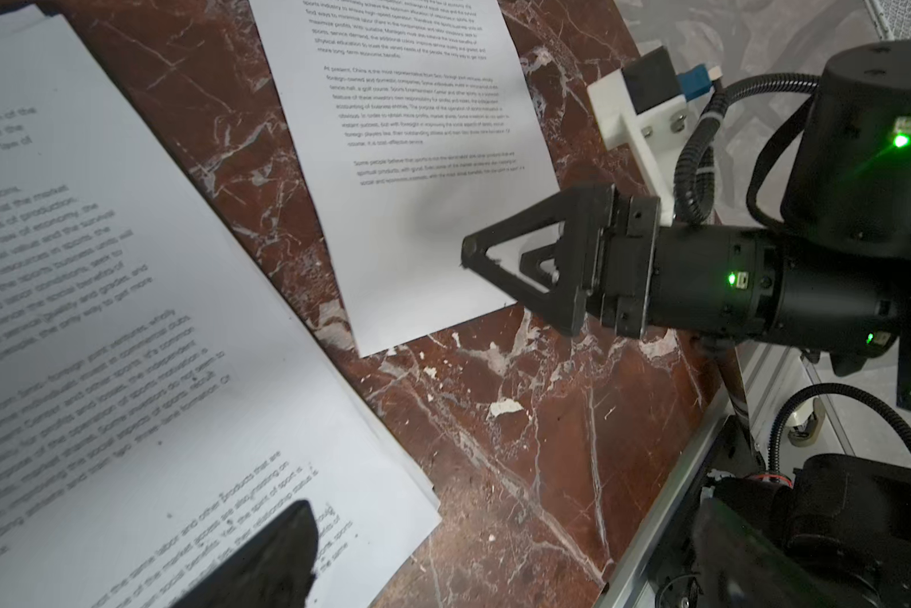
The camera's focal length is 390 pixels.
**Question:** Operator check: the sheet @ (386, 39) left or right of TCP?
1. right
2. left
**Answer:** 2

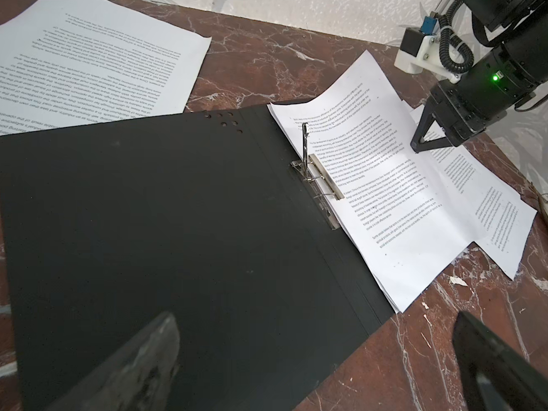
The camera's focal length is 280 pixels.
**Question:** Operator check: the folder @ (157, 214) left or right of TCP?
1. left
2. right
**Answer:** 1

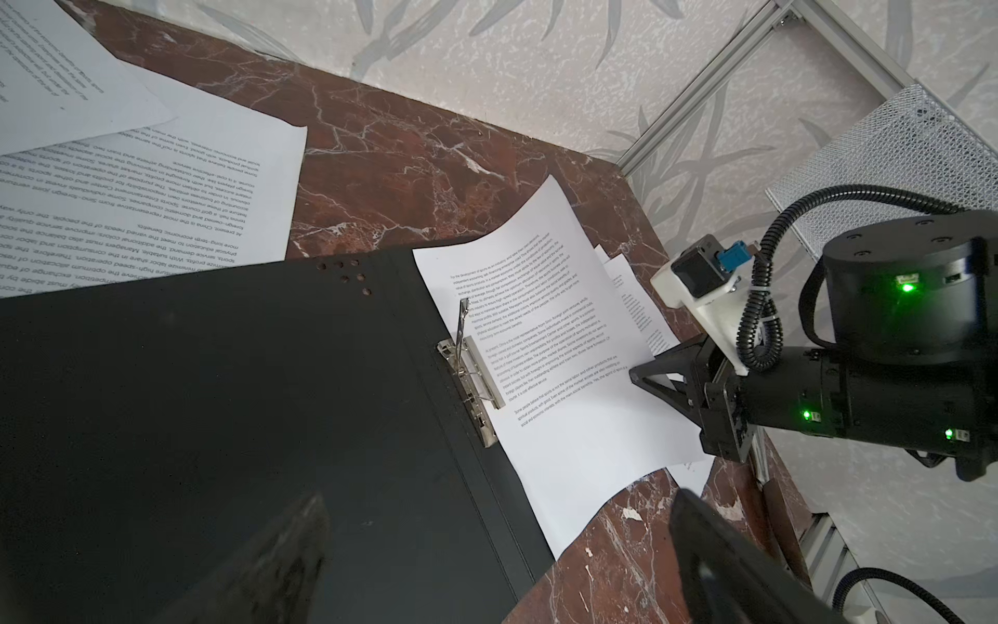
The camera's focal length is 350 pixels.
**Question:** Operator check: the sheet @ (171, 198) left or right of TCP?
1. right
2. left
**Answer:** 2

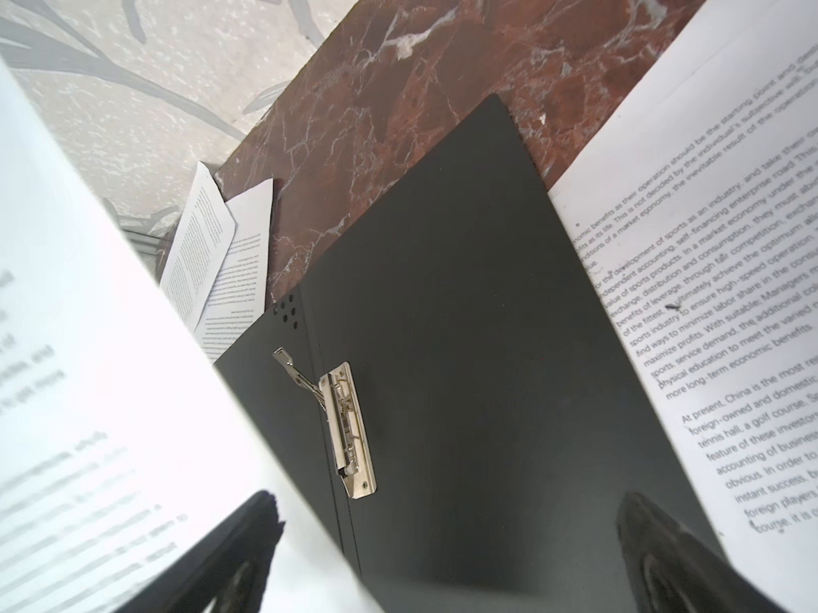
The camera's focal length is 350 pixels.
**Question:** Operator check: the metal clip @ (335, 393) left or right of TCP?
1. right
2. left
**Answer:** 2

